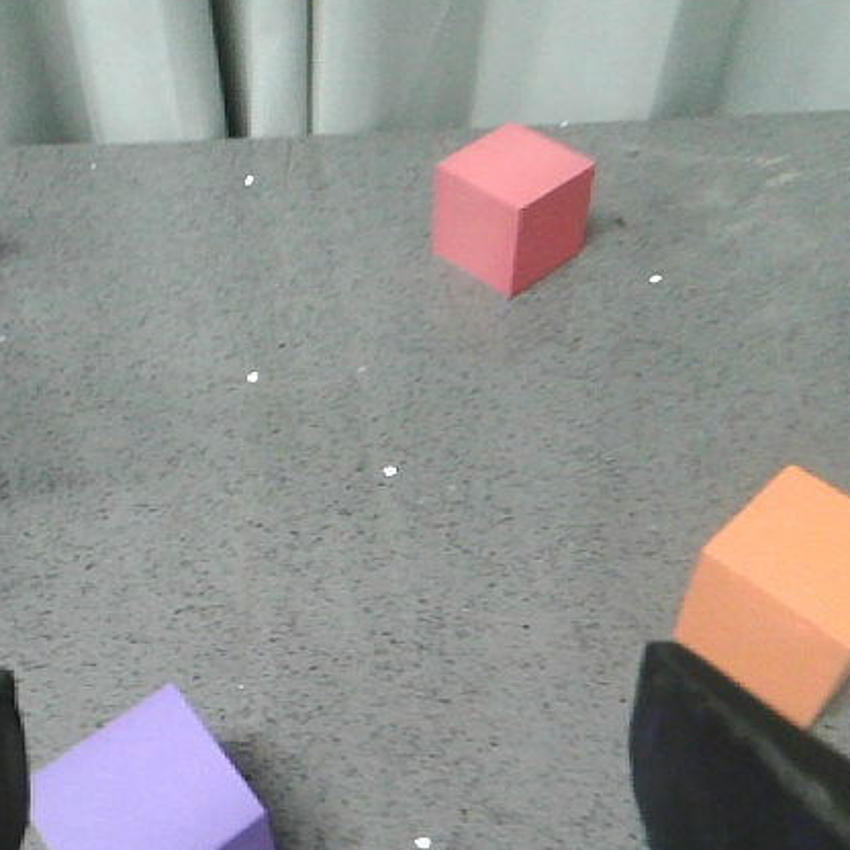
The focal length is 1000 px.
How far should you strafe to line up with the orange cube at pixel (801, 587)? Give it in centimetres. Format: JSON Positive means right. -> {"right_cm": 16.6}
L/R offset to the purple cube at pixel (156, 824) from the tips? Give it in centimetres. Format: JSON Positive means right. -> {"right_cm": -5.5}
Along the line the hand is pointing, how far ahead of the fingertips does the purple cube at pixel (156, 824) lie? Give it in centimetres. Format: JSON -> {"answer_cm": 15.9}
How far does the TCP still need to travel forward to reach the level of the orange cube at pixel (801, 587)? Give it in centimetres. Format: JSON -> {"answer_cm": 22.3}
